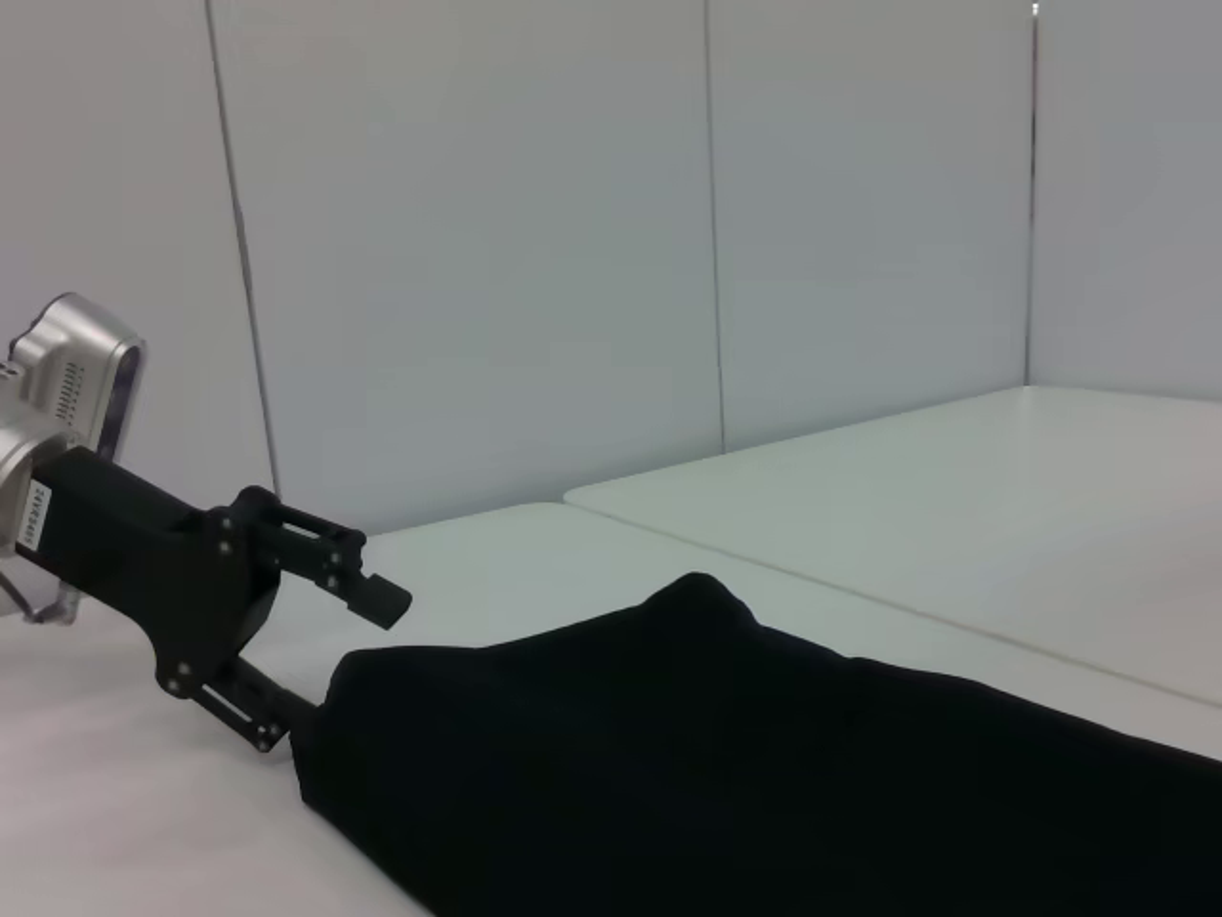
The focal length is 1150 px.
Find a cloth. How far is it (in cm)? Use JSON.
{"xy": [764, 767], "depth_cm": 42.9}
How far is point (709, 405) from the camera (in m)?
0.99
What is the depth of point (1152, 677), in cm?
49.7
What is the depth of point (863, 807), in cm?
39.8
